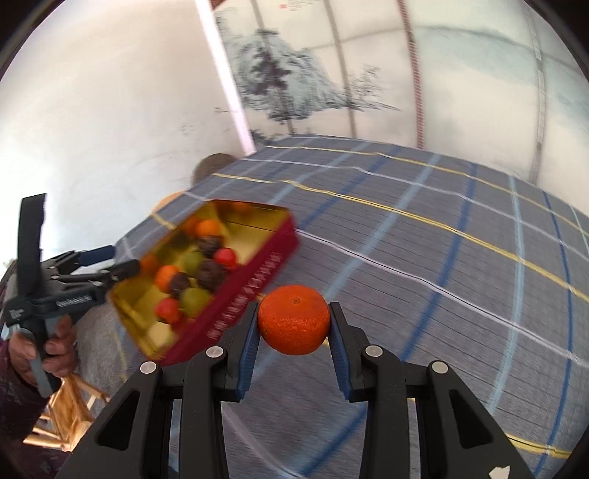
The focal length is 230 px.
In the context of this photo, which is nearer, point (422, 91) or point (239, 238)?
point (239, 238)

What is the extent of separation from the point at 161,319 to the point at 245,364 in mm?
214

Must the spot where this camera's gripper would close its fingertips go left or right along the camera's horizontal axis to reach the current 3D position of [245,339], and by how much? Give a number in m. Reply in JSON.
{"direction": "left", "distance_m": 0.020}

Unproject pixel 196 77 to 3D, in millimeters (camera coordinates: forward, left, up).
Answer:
(1258, 756, 1347)

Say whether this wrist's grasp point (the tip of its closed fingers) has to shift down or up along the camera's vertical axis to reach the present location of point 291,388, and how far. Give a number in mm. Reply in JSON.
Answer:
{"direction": "down", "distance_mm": 79}

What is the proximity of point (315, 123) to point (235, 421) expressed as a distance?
1.462m

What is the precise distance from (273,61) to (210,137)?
809 millimetres

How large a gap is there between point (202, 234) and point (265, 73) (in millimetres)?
1445

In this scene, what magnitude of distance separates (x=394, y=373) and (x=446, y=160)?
0.559 m

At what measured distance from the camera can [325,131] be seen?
4.098 ft

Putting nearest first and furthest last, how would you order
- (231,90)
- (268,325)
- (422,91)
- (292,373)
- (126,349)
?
(268,325), (292,373), (126,349), (422,91), (231,90)

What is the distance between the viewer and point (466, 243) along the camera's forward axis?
23.5cm

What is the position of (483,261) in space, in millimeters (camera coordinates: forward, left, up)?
(208, -237, -13)

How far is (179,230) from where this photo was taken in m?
0.329

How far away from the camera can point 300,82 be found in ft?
3.604

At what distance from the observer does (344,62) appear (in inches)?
32.99

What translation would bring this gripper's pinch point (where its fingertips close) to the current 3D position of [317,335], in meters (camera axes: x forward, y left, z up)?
(-0.030, -0.010, -0.002)

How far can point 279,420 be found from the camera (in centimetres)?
14.4

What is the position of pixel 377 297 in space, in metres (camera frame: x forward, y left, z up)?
(0.217, -0.087, -0.048)

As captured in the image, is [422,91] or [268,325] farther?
[422,91]

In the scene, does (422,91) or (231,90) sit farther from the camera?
(231,90)

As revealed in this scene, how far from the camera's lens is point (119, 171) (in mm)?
1182

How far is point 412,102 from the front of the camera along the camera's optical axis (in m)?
0.656

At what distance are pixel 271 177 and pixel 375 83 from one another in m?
0.764

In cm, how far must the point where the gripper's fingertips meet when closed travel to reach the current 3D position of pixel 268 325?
3.1

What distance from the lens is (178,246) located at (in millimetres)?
335

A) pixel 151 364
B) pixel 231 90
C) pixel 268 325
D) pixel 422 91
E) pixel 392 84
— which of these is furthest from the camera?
pixel 231 90
